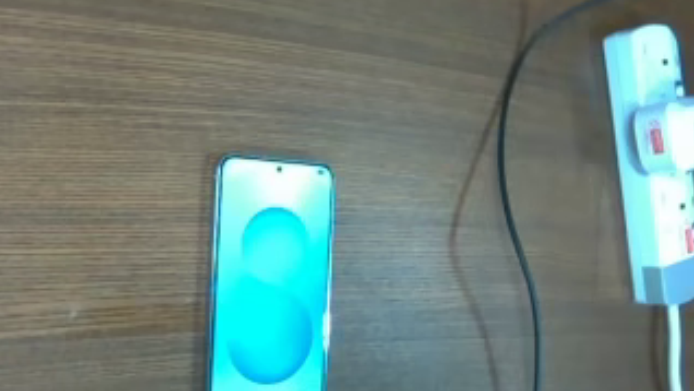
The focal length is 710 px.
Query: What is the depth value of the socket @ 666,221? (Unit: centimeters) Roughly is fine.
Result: 54cm
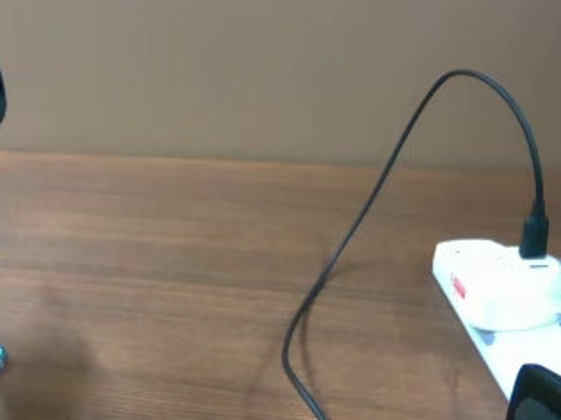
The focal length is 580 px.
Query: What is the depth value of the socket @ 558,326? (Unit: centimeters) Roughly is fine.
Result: 36cm
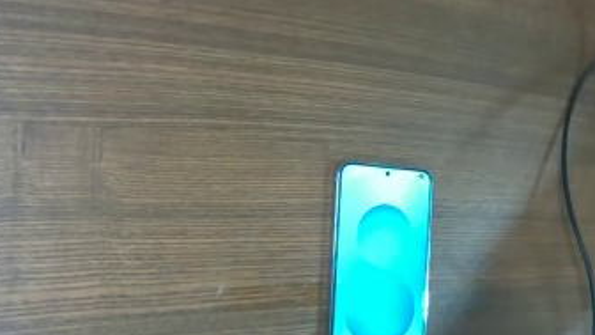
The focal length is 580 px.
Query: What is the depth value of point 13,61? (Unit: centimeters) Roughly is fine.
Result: 32cm
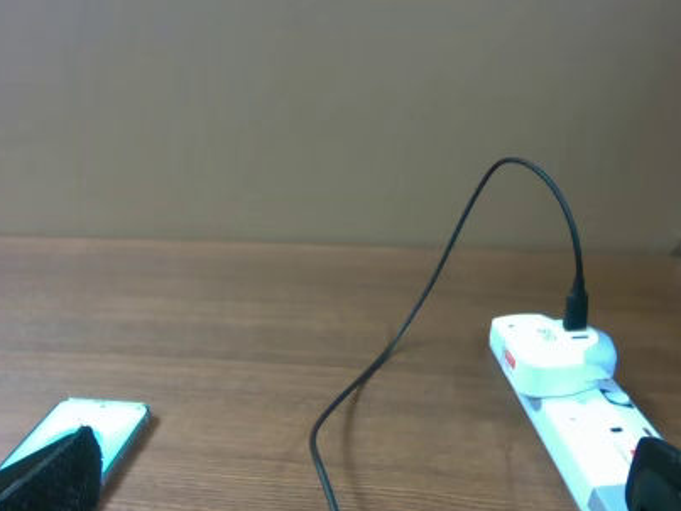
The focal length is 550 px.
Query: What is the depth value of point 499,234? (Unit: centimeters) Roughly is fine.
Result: 63cm
